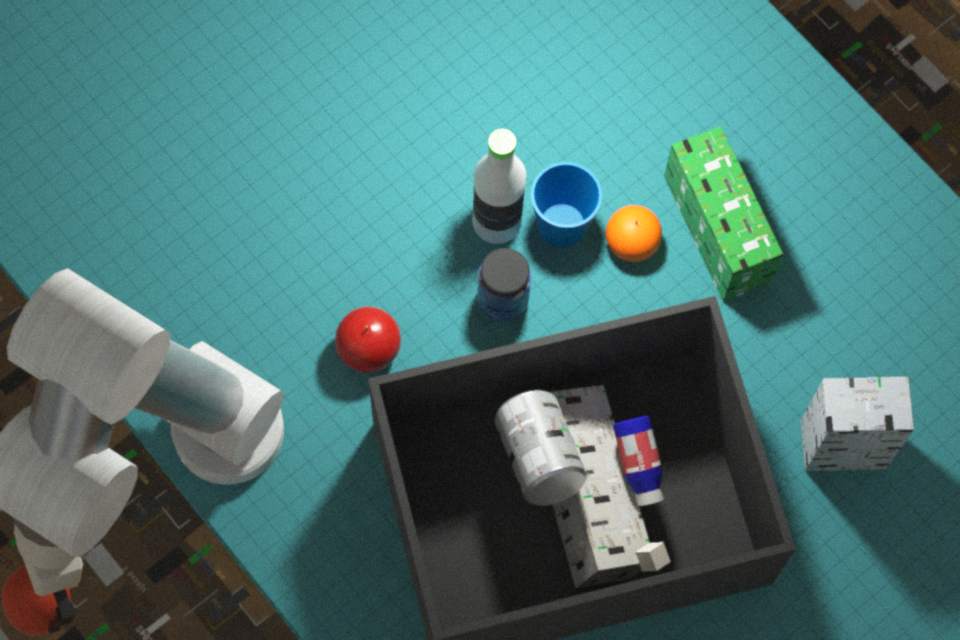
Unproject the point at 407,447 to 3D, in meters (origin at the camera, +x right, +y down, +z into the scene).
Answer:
(-0.085, 0.149, 2.471)

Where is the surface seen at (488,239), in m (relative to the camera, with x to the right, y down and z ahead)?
(0.010, -0.098, 2.556)

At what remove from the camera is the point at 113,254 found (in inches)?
100.42

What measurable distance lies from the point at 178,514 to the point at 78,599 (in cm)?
20.5

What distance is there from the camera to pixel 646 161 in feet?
8.54

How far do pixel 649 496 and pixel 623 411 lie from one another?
0.15 meters

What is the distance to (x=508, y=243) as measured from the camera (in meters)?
2.56

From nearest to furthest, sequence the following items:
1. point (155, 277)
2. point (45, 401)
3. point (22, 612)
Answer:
point (45, 401), point (22, 612), point (155, 277)

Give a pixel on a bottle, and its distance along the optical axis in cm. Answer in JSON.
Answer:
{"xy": [499, 190], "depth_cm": 242.3}

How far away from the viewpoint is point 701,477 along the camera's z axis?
8.086 ft

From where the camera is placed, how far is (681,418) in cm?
248.9

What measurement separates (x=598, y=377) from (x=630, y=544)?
9.19 inches

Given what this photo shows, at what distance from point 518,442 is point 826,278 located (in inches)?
18.83

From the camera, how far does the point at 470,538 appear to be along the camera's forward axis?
2.44 meters

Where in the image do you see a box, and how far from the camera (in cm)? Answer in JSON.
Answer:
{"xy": [604, 498], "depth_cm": 237.5}

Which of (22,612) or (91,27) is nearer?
(22,612)

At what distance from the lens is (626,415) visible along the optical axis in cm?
248.9

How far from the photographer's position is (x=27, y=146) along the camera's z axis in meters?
2.60
